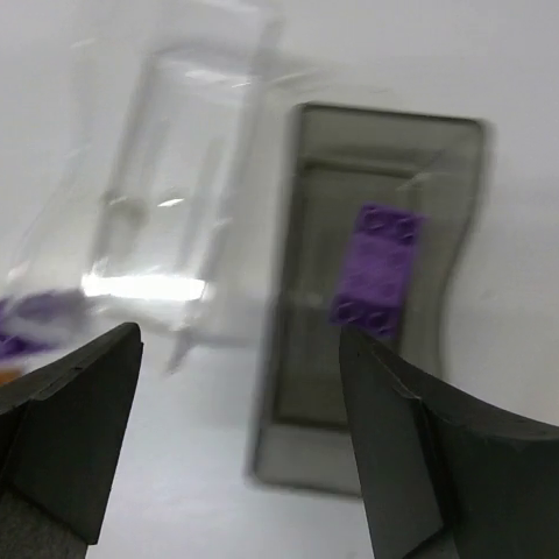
- Should the end effector go left or right so it's aligned with the purple lego seen at (370, 291)?
- right
- Depth reading at the purple lego seen at (370, 291)? Give it in cm.
- 19.9 cm
